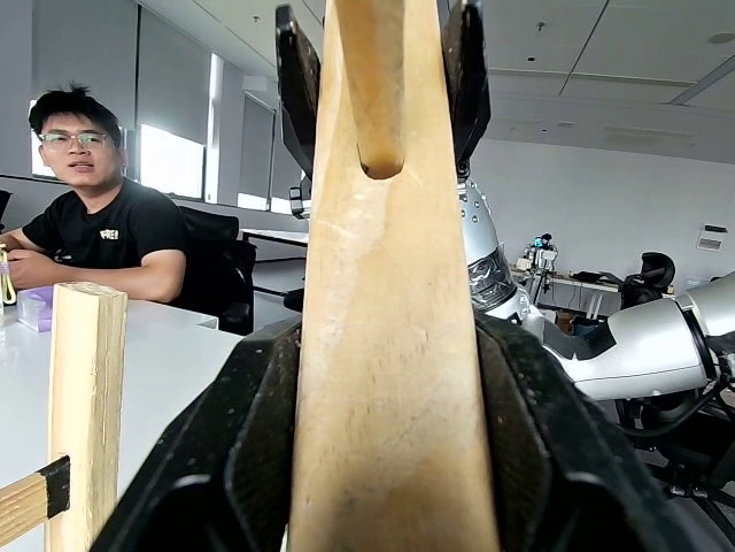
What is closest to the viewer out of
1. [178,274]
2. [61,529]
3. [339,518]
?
[339,518]

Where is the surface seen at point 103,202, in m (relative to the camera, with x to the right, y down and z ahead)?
(-0.779, -0.271, 0.988)

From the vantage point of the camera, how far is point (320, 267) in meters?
0.07

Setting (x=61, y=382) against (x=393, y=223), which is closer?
(x=393, y=223)

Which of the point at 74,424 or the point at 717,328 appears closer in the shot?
the point at 74,424

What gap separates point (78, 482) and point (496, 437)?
237 mm

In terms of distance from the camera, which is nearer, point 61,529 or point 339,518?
point 339,518

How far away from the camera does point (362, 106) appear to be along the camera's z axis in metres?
0.07

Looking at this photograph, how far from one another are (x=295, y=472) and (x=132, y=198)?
121.0 cm

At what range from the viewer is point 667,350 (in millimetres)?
266

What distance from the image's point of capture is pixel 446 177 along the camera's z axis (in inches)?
3.08

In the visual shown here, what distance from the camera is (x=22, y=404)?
43.5 centimetres

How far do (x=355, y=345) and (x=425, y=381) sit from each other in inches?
0.60

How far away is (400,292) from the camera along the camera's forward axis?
7.1 centimetres

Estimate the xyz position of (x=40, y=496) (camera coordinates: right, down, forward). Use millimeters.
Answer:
(-175, 102, 177)

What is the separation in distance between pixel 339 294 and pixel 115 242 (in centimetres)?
119.7

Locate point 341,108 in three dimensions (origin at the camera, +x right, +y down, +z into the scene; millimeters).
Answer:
(-9, -44, 81)

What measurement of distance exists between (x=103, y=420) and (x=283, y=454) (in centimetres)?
20.1

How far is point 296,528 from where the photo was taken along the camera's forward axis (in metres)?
0.06

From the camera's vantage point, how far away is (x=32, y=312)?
0.64 m

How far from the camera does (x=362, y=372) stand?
0.07m

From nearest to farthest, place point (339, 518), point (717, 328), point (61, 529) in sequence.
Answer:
1. point (339, 518)
2. point (61, 529)
3. point (717, 328)
